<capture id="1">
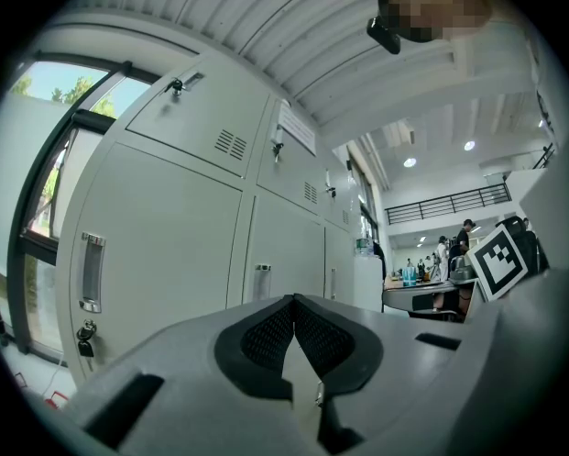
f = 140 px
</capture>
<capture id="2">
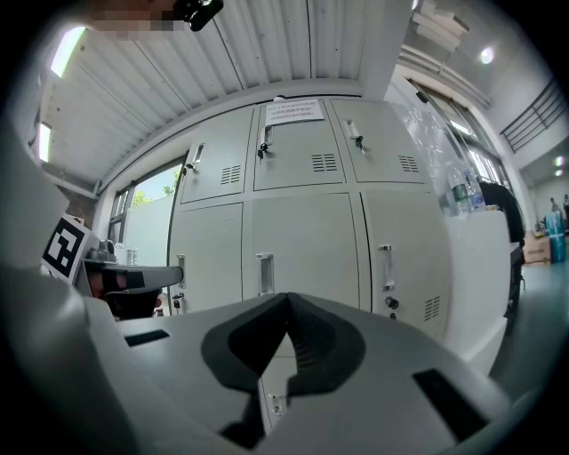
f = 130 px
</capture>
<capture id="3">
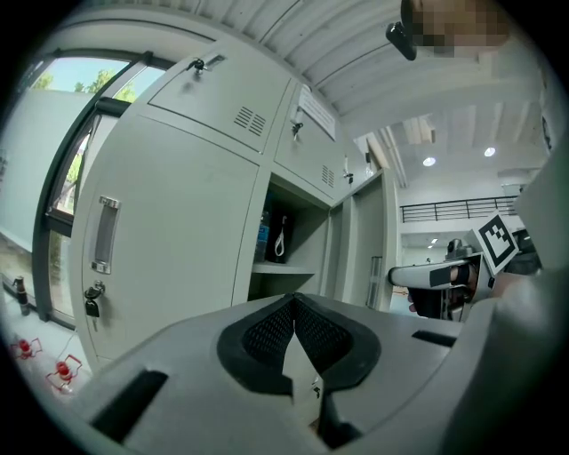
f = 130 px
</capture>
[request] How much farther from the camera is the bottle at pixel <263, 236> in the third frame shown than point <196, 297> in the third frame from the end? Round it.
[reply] 8 inches
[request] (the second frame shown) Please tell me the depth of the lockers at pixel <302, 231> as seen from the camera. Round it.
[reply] 13 inches
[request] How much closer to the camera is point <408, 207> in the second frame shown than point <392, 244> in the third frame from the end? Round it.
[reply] 174 inches
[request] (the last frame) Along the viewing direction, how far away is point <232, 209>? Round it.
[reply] 9 inches
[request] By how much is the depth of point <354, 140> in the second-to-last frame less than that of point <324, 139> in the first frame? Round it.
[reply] 44 inches
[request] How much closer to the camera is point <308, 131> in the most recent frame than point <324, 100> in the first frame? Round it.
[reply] 32 inches
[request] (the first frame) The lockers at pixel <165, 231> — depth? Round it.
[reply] 7 inches
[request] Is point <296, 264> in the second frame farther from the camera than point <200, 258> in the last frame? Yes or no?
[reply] yes
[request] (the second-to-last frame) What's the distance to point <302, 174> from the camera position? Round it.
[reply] 14 inches
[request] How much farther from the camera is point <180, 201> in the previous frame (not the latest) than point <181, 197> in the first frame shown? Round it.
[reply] 8 inches
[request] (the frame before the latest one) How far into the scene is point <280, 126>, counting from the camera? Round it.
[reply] 16 inches
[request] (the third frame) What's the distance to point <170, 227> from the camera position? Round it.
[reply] 7 inches
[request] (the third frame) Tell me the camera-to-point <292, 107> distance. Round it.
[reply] 13 inches
